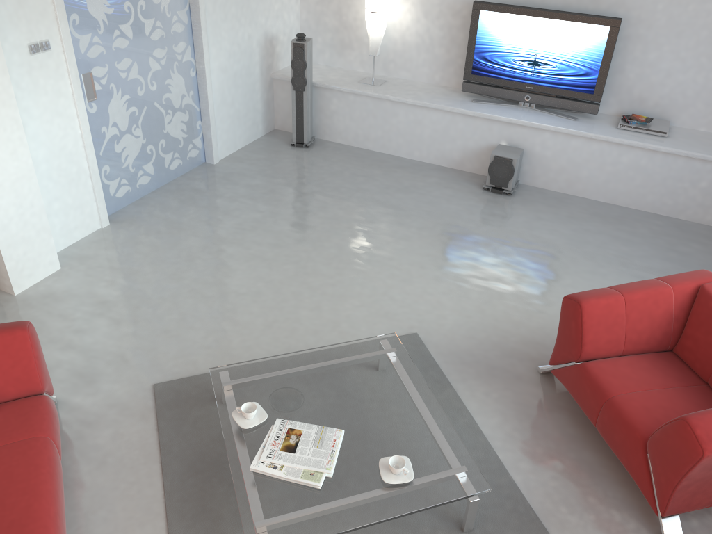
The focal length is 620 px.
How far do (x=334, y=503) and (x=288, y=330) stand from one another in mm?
1602

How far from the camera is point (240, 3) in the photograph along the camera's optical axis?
6.02m

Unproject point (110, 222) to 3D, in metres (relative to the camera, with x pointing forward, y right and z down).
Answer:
(5.24, -2.09, -0.38)

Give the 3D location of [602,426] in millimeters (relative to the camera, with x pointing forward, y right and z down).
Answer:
(3186, 1274, 825)

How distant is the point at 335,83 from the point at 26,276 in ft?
12.1

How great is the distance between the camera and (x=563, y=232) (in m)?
5.38

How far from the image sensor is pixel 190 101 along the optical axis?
19.3ft

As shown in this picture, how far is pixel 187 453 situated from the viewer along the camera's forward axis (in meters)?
3.22

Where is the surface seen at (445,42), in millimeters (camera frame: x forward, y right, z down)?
(6461, 936, -2349)

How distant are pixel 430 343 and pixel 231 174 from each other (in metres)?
3.04

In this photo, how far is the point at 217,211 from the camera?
5.47 m

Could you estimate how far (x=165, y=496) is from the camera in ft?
9.85

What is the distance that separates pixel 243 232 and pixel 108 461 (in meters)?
2.40

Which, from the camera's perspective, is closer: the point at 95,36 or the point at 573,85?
the point at 95,36

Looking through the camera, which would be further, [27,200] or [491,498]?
[27,200]

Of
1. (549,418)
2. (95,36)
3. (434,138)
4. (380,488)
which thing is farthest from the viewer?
(434,138)

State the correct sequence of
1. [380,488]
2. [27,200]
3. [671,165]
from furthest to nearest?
[671,165], [27,200], [380,488]

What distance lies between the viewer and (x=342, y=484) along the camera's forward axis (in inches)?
109

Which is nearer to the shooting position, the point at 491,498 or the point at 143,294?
the point at 491,498

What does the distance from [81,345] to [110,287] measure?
2.12 feet

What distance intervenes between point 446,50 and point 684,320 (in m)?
4.08

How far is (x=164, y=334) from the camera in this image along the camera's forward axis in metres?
4.03

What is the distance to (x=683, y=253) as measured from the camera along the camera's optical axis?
16.9 ft
